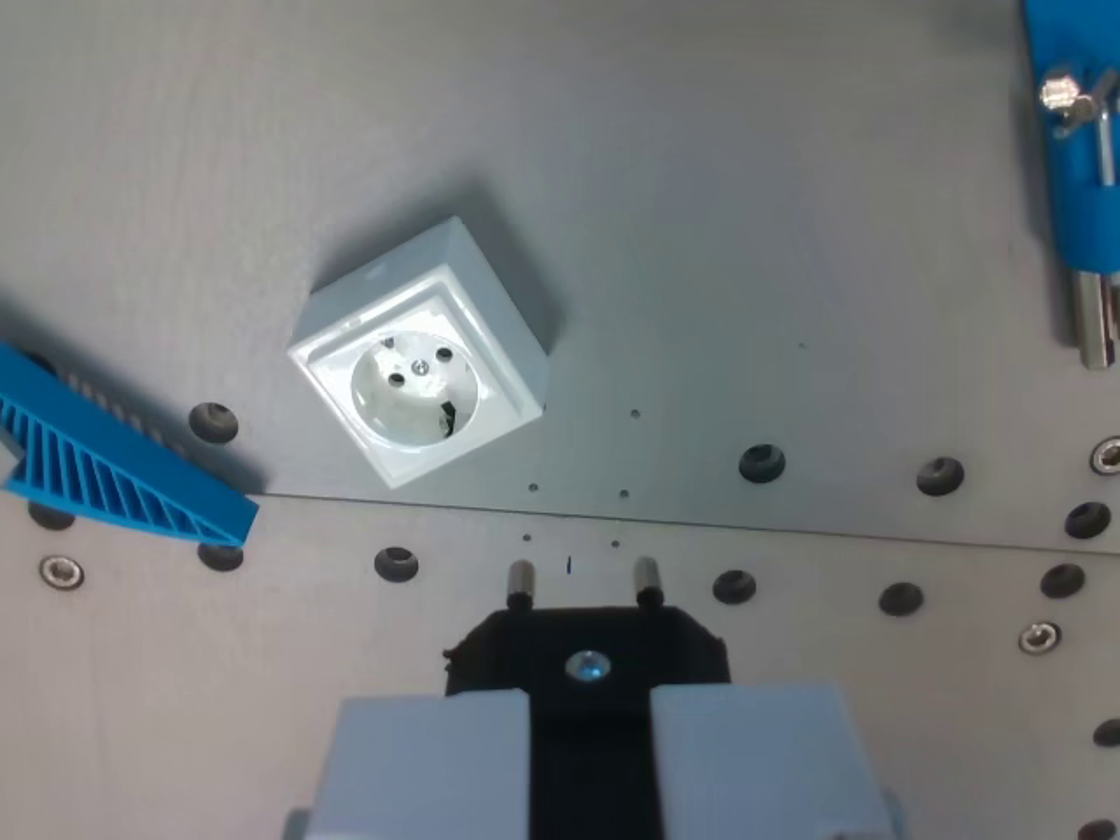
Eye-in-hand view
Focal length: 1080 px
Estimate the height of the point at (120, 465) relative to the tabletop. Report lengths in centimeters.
Approx. 3.1 centimeters

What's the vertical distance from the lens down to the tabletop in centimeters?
Approx. 35.3 centimeters

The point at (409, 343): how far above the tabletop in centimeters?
Approx. 3.4 centimeters

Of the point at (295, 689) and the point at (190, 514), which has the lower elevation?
The point at (295, 689)

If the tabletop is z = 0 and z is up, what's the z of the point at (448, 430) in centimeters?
Approx. 4.8 centimeters

